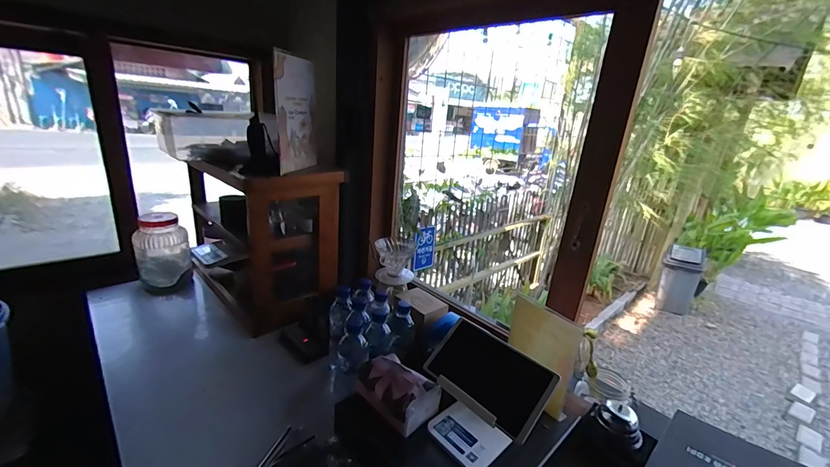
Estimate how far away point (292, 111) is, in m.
0.93
